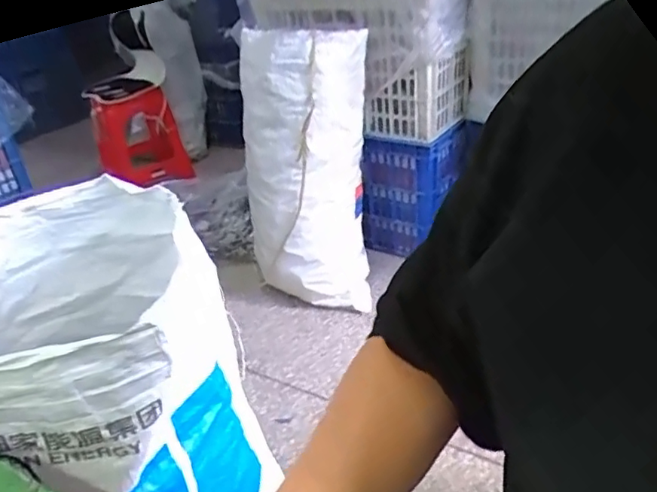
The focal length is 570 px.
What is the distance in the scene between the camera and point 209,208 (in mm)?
1996

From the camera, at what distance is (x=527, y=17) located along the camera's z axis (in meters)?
1.575

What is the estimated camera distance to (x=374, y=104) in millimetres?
1658

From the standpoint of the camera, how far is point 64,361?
50.5 centimetres

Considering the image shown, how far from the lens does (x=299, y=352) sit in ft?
5.192

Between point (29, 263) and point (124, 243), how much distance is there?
140 millimetres

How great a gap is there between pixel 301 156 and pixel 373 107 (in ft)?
1.028

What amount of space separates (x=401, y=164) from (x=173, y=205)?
1.162 metres

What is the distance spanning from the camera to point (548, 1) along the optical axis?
1506mm

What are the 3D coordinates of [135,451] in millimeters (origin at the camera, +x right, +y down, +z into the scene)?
(-196, 209, 580)

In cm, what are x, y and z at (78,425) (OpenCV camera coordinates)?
(-23.7, 17.0, 54.0)

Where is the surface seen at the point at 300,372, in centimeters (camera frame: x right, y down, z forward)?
(-7.3, 33.6, 151.8)

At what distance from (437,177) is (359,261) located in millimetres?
365

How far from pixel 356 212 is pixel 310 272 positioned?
223 mm

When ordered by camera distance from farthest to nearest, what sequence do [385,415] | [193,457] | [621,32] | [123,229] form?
[123,229] > [193,457] > [385,415] > [621,32]

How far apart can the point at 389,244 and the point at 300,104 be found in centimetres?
70.8

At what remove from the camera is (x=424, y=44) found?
4.827 ft

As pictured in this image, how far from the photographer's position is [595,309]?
0.850ft

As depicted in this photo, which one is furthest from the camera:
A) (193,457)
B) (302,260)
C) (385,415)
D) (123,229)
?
(302,260)

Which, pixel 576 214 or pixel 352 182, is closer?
pixel 576 214

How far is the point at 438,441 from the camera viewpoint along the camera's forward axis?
37.8 centimetres

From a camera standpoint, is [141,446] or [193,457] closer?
[141,446]

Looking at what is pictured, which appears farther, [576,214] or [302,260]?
[302,260]
